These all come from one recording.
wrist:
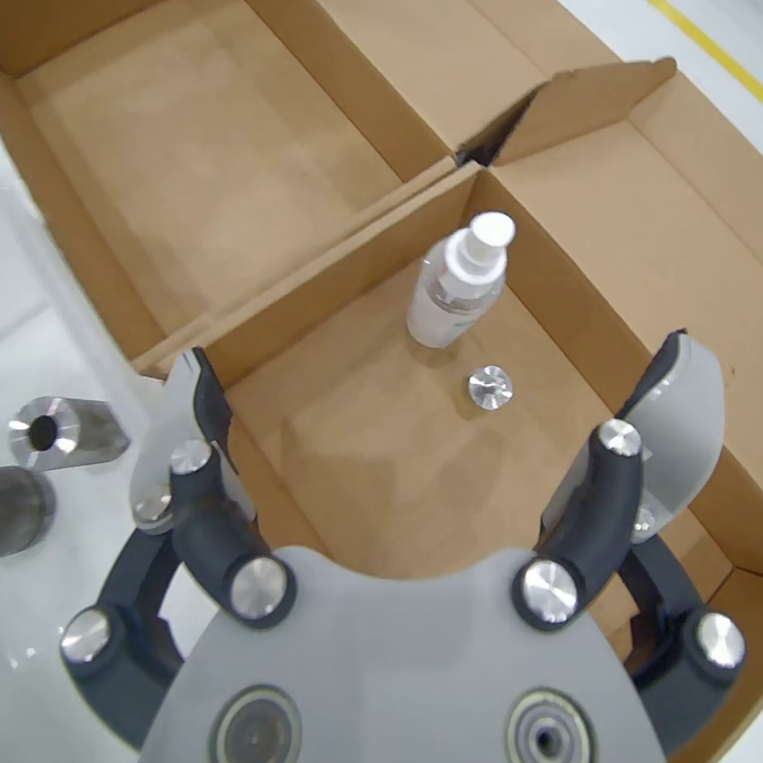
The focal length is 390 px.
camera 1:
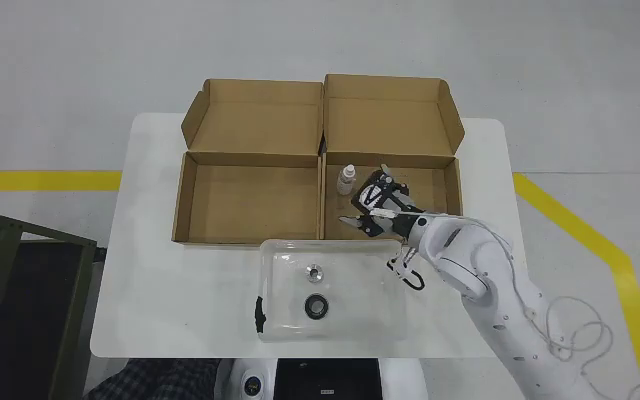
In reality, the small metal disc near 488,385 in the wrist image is 3.0 cm wide.
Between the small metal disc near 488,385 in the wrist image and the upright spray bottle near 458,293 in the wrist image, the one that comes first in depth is the upright spray bottle.
